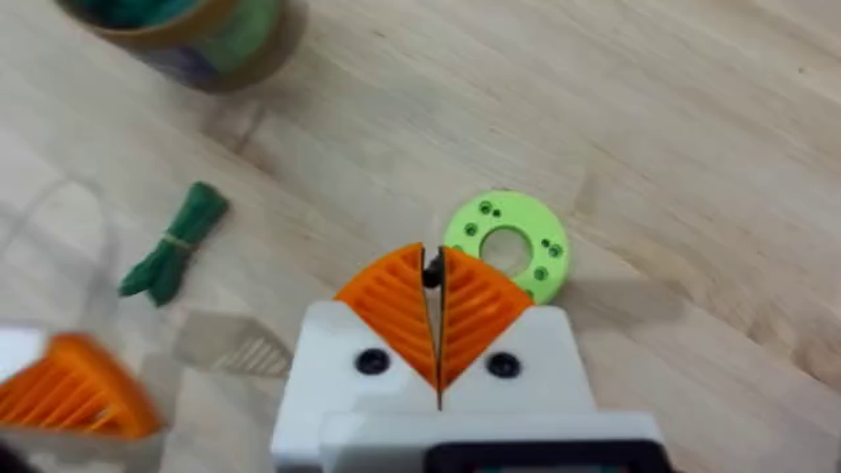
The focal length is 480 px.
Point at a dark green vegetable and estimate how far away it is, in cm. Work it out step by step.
Location: (178, 243)
Edge pixels: (146, 291), (218, 193)
Apparent span = sqrt((218 - 146)^2 + (291 - 193)^2) = 122 px
Physical span: about 9.0 cm
Depth = focal length * physical span / apparent span = 480 * 9.0 / 122 = 35.4 cm
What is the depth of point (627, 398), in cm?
34.2
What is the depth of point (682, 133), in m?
0.363
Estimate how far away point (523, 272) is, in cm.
34.0
